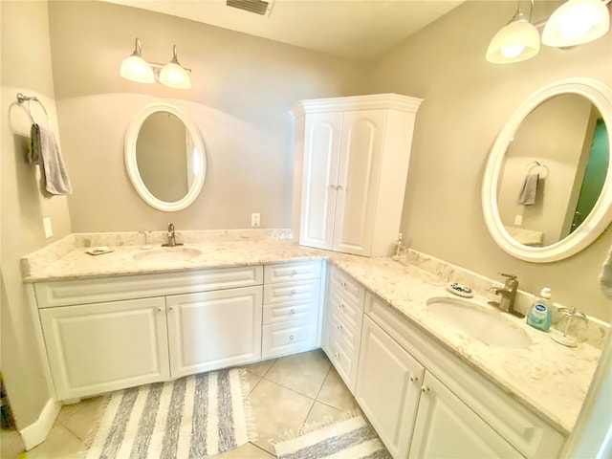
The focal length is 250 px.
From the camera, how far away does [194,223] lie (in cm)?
205

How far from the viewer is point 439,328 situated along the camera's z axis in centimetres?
101

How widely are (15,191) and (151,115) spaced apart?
94 cm

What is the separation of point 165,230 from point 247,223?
2.10 ft

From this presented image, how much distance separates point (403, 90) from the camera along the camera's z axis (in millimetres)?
1934

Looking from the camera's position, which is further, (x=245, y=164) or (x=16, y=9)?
(x=245, y=164)

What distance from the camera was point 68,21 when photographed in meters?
1.57

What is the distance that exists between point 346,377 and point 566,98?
6.19 feet

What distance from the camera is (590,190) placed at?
102cm

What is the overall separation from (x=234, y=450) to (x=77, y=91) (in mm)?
2409

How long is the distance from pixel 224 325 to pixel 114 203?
1211 millimetres

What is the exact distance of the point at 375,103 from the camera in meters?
1.71

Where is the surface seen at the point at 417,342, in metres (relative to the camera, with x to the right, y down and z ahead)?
(0.49, 0.50, 1.10)

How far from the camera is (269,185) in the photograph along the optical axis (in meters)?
2.21

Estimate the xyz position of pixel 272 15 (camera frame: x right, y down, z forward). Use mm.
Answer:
(-234, -1472, 1708)

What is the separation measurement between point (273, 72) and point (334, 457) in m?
2.66

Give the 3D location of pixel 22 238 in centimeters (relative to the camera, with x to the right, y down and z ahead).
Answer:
(-145, 5, 127)

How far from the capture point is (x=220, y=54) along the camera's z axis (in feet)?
6.25

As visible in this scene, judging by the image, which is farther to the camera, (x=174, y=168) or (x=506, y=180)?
(x=174, y=168)

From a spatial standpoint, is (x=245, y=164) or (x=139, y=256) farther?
(x=245, y=164)

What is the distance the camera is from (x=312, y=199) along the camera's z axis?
2041mm
